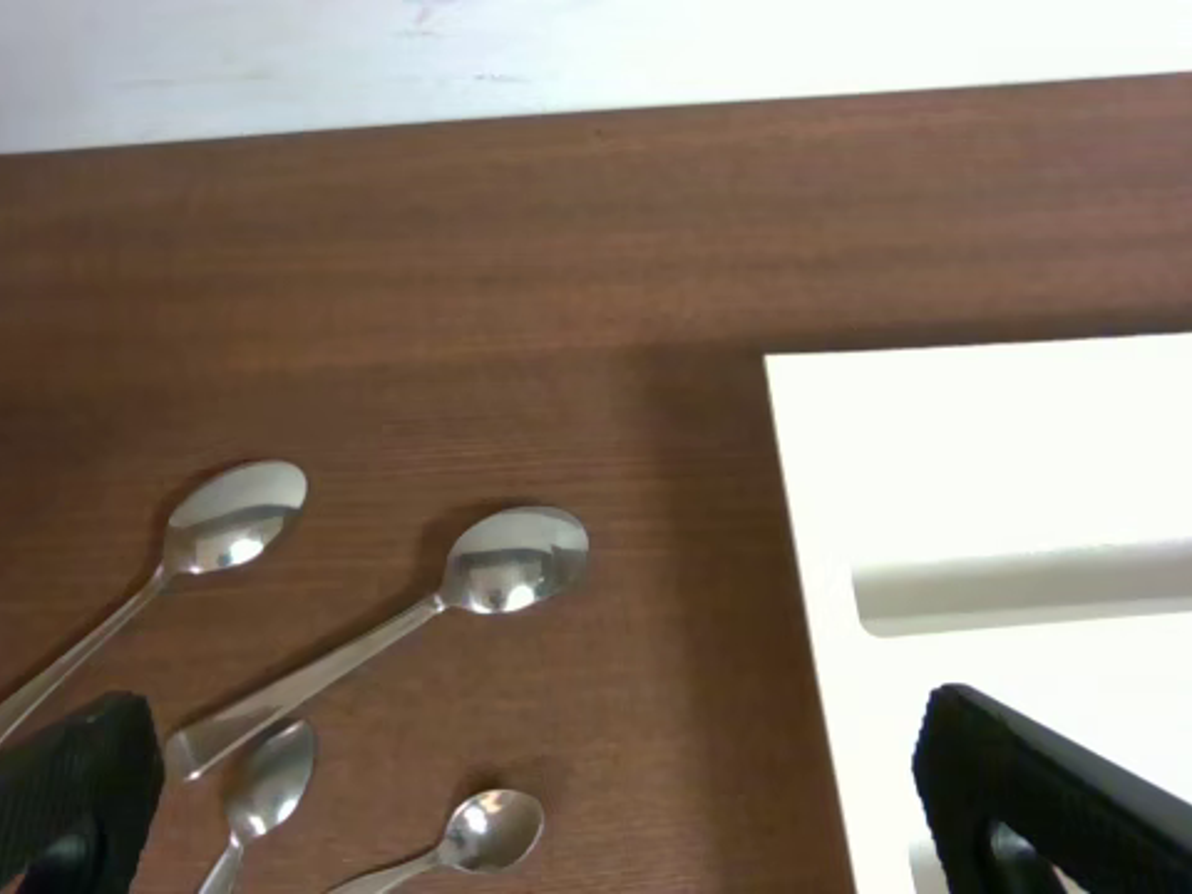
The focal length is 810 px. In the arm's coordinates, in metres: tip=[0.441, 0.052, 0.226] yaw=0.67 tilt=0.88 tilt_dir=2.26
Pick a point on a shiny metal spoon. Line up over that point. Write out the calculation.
Shiny metal spoon: at (234, 512)
Spot straight below the gripper: (555, 786)
Error right in the image ≈ -0.136 m
Error up in the image ≈ 0.107 m
Image right, in the arm's axes = (cos(yaw), sin(yaw)) = (cos(0.67), sin(0.67)) = (0.784, 0.621)
Image up, in the arm's axes = (-sin(yaw), cos(yaw)) = (-0.621, 0.784)
Move = error right × image right + error up × image up = -0.136 × (0.784, 0.621) + 0.107 × (-0.621, 0.784) = (-0.173, -0.001) m
Goal = tip + move = (0.441, 0.052) + (-0.173, -0.001) = (0.268, 0.051) m
Length of the move = √((-0.173)² + (-0.001)²) = 0.173 m
Lined up before moving (within 0.02 m)? 0.173 ≥ 0.02, so no
